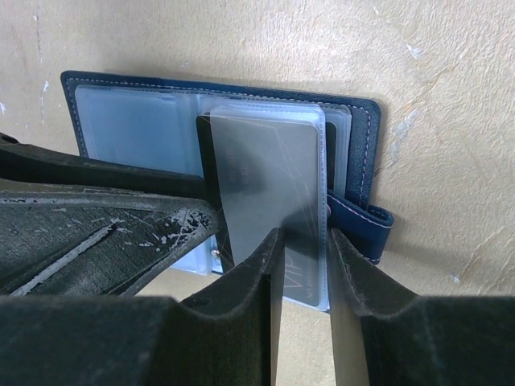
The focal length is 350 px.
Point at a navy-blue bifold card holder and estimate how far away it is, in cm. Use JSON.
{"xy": [279, 145], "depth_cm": 13.2}
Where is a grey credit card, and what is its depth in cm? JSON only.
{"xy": [260, 153], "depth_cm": 13.7}
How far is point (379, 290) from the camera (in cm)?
8.1
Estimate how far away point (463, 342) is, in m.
0.03
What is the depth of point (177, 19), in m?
0.15
